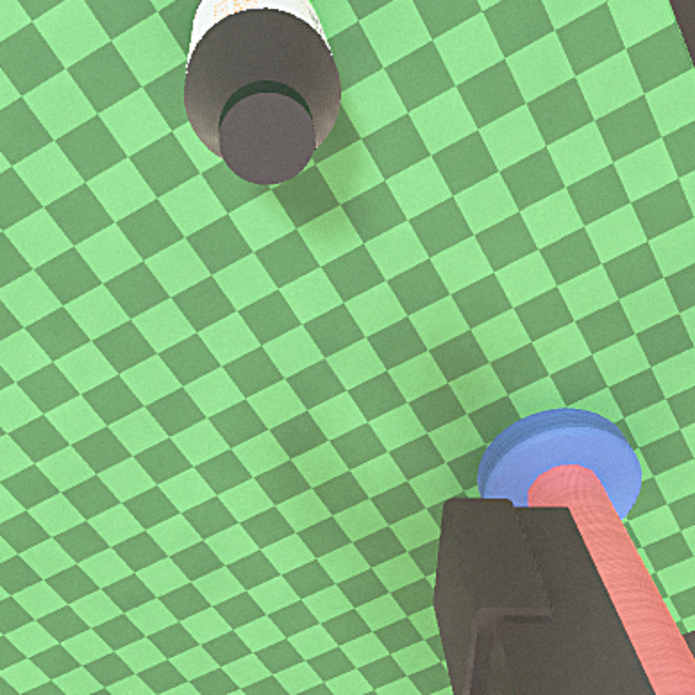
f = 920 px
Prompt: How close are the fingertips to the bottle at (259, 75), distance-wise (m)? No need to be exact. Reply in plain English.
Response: From the end effector fingertips to the bottle at (259, 75) it is 0.21 m.

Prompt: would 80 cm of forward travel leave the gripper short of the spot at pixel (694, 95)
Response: No.

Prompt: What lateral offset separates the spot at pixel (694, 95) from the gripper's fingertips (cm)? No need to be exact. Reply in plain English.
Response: In the left-right direction, the spot at pixel (694, 95) is displaced from the claw by 21 cm right.

